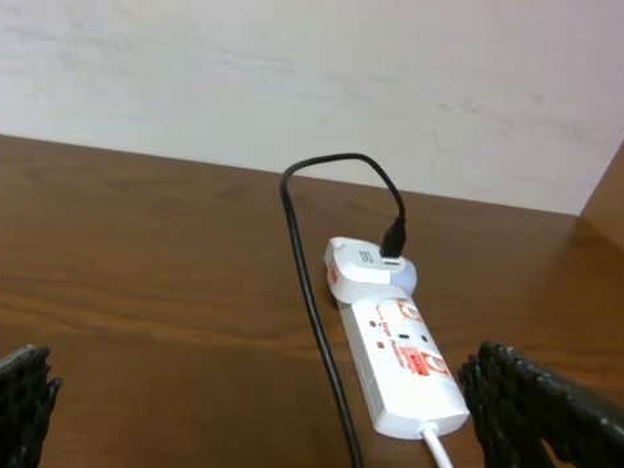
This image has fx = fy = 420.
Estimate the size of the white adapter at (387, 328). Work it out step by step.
True size: about 16.1 cm
Edges: (353, 239), (430, 441)
Apparent size = sqrt((430 - 353)^2 + (441 - 239)^2) = 216 px
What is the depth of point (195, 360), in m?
0.303
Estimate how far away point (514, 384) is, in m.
0.077
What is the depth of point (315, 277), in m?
0.410
